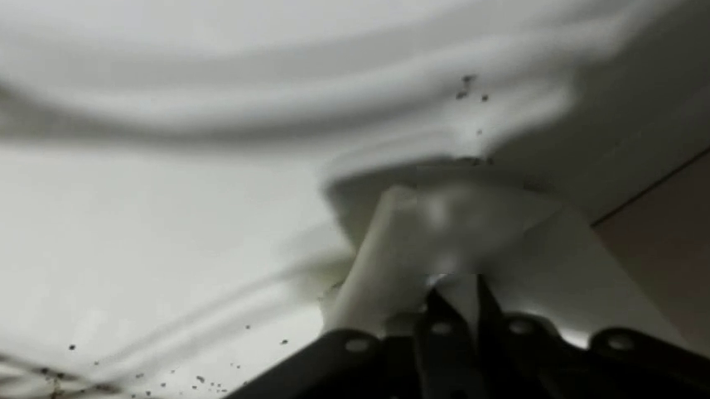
Is it the case that the napkin near (x=551, y=275) lies farther from the camera than the surface at (x=108, y=131)?
yes
How far is the surface at (x=647, y=160) beyond the surface at (x=55, y=157) as seen from the camera? Use m.
approx. 0.048 m
Distance from camera: which is greater, the surface at (x=294, y=204) or the surface at (x=168, y=156)?
the surface at (x=294, y=204)
Can you tell me which is farther away, the surface at (x=668, y=76) or the surface at (x=209, y=348)?
the surface at (x=209, y=348)
How long would a straight line from the napkin near (x=551, y=275) to the surface at (x=55, y=157) be? Use m.
approx. 0.113 m
